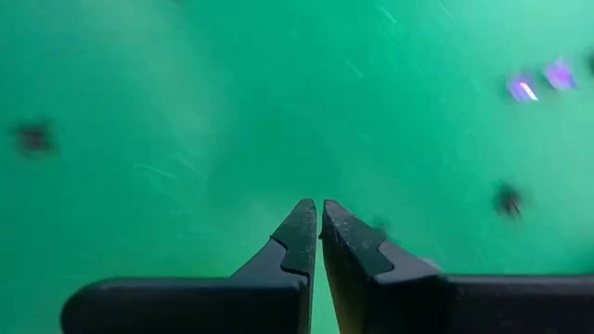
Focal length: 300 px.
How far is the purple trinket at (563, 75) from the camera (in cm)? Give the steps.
Physical span ≈ 2.1 cm
Endpoints: (550, 84), (571, 71)
Span in pixels = √((571 − 550)² + (84 − 71)²) = 25 px
Distance = focal length × physical span ÷ span in pixels = 300 × 2.1 ÷ 25 = 25.2 cm
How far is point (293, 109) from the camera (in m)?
0.240
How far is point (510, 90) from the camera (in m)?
0.254
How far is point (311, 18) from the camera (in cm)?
23.5
